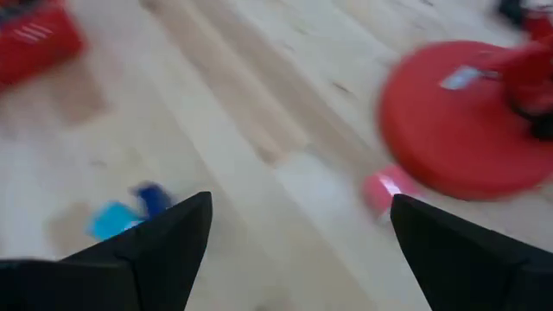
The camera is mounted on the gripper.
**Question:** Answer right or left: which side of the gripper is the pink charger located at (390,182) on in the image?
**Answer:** right

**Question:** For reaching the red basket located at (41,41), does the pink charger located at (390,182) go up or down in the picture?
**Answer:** up

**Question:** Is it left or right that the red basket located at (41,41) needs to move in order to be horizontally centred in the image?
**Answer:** right

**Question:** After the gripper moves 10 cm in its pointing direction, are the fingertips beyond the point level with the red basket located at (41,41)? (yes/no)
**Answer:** no

